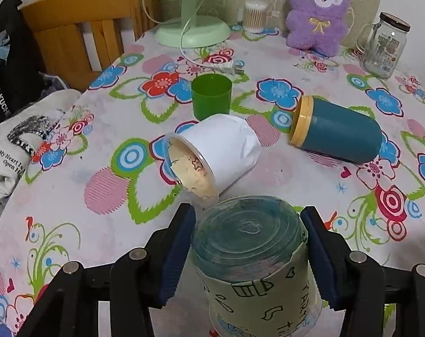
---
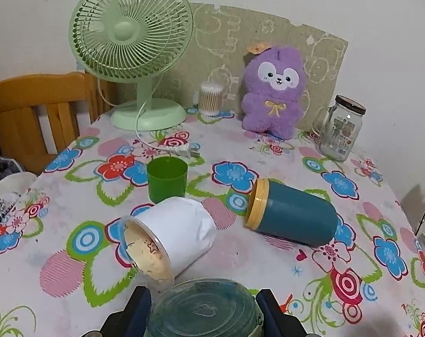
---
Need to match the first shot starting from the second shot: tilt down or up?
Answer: Down
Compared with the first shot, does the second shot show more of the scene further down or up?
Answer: Up
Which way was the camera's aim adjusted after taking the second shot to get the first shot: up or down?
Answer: Down
